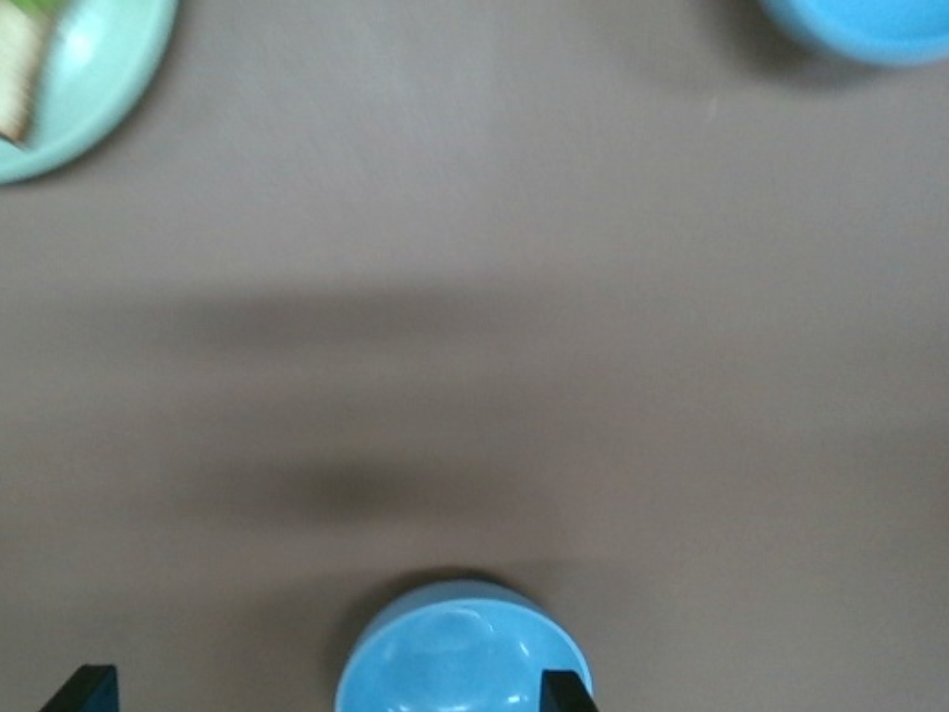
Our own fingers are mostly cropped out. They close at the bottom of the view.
Lining my fingers up with the green bowl located at (117,19) takes a sideways move of 103 mm left.
As shown by the wrist cam, the gripper reaches the green bowl located at (117,19) in aim by moving up.
Only counting the approach direction, the green bowl located at (117,19) is forward of the fingertip plane by 163 mm.
Centering the tool tip on the blue bowl located at (439,683) calls for a sideways translation of 46 mm right.
